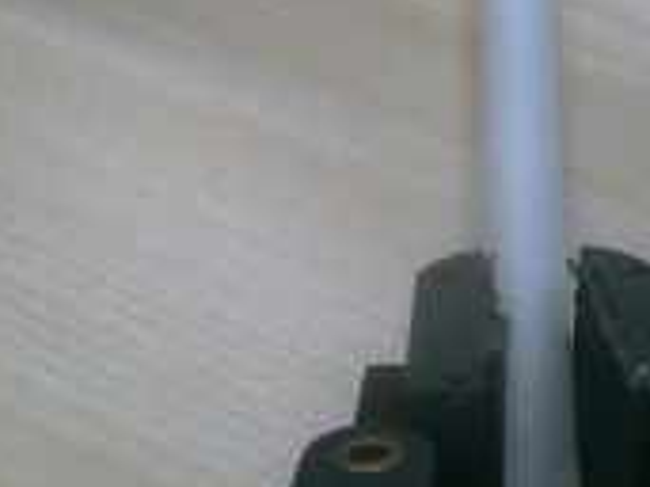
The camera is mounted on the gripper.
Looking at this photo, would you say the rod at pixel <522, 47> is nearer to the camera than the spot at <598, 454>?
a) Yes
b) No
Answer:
b
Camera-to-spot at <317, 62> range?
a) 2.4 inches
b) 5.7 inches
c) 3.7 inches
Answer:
b
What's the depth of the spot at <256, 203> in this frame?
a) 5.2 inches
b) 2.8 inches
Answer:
a
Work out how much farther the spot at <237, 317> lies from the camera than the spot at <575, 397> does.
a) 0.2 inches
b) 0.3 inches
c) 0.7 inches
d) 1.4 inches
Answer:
d
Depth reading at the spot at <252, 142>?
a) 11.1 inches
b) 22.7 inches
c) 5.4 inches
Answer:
c
